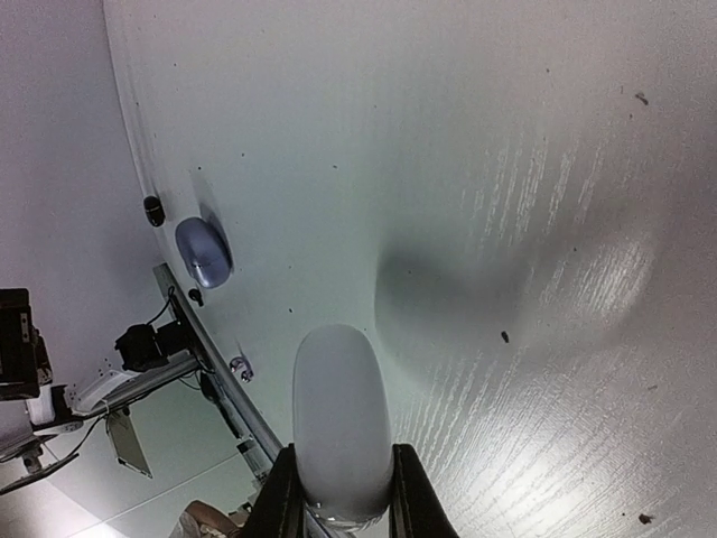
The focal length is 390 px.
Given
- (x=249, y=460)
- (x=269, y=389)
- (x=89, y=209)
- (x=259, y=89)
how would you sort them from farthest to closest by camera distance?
(x=249, y=460), (x=89, y=209), (x=269, y=389), (x=259, y=89)

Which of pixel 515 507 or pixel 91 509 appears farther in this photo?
pixel 91 509

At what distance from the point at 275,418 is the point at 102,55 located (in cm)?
69.9

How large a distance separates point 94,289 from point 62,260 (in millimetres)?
109

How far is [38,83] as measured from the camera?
48.7cm

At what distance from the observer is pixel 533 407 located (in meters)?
0.082

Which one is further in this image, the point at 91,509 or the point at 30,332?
the point at 91,509

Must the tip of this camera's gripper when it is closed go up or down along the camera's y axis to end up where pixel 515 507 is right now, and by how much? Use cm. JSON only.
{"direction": "down", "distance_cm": 2.5}

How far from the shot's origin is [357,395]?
0.081 metres

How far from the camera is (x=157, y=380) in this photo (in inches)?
37.34

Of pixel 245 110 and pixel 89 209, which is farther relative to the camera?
pixel 89 209

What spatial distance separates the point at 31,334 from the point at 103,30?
54.7 cm

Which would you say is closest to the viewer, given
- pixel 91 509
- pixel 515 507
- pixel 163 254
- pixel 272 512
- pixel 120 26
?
pixel 272 512

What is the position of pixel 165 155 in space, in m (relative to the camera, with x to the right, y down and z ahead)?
(-0.185, -0.115, 0.344)

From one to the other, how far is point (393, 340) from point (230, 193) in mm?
133

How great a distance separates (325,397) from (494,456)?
0.060 m

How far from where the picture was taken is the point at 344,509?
2.69 inches

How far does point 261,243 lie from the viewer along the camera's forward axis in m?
0.194

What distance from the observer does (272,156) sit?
0.143 m

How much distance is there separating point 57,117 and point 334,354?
30.57 inches

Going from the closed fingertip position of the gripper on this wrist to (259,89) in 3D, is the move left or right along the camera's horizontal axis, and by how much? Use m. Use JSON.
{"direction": "left", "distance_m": 0.033}

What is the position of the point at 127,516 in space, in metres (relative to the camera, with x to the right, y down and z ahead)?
(-1.233, 1.358, 1.579)

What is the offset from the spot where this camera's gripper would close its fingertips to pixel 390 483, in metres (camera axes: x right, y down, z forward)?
(0.009, -0.006, -0.019)

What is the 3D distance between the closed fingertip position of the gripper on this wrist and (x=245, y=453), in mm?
1064

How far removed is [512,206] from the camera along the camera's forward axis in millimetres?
68

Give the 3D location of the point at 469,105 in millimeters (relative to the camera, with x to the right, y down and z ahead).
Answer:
(22, -31, 66)

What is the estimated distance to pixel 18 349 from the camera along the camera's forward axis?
362 millimetres
